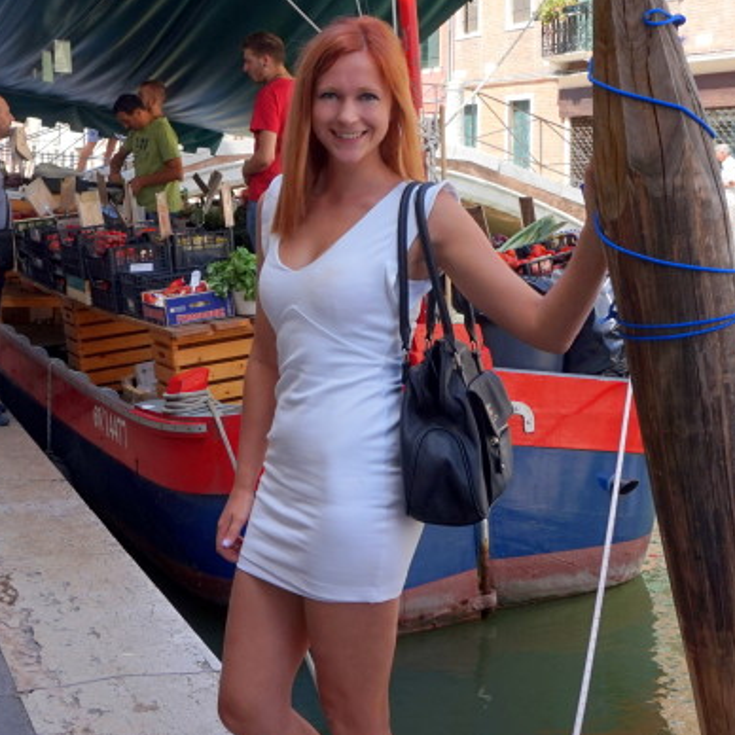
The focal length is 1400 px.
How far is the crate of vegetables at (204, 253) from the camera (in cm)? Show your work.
Endpoints: (170, 250), (233, 250)
Real size ~ 30.4 cm
Size in the image = 233 - 170 = 63 px
Distance from the camera = focal length * real size / size in the image = 1400 * 30.4 / 63 = 675.6 cm
